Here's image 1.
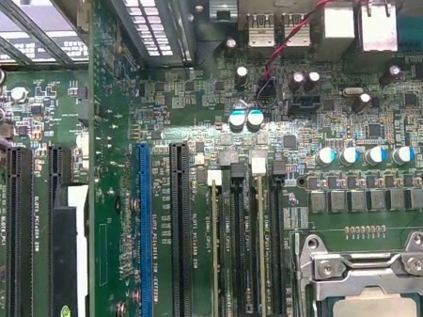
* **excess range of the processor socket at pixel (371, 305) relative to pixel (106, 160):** 36 mm
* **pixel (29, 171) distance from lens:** 198 mm
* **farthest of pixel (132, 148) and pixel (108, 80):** pixel (132, 148)
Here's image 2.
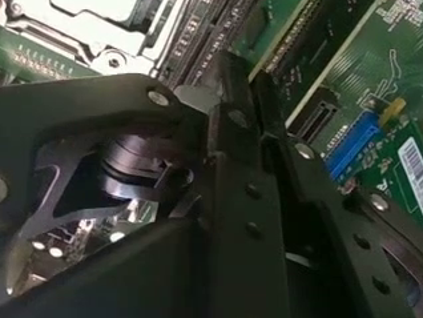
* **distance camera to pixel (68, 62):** 189 mm
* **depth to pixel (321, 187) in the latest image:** 116 mm
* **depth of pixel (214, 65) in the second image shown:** 175 mm
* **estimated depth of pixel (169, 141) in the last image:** 119 mm
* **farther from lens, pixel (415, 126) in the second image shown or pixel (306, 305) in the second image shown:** pixel (415, 126) in the second image shown
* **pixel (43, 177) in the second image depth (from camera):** 100 mm
